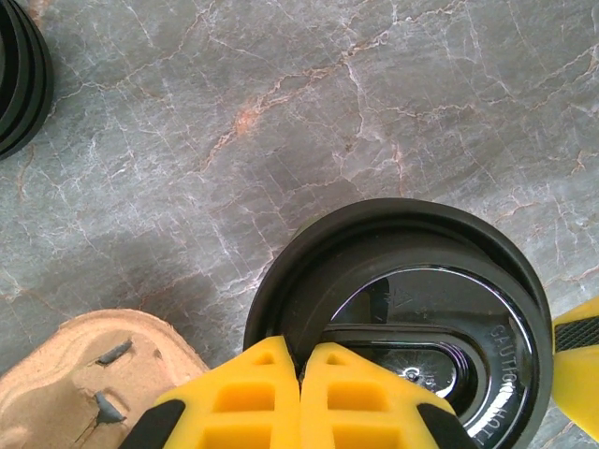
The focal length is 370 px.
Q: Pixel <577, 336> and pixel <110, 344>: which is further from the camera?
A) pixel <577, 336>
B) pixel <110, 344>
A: B
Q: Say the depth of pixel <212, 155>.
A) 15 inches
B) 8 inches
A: B
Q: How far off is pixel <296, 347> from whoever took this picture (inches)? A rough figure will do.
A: 3 inches
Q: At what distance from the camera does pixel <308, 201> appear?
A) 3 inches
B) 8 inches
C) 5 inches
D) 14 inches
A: B
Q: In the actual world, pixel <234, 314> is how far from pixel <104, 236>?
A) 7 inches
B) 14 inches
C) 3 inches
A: C
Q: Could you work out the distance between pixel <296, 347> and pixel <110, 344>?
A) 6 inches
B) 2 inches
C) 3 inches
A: A
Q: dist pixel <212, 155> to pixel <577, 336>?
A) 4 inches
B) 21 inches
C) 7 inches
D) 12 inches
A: C
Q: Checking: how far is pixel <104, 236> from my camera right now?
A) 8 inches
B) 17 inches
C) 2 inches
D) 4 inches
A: A
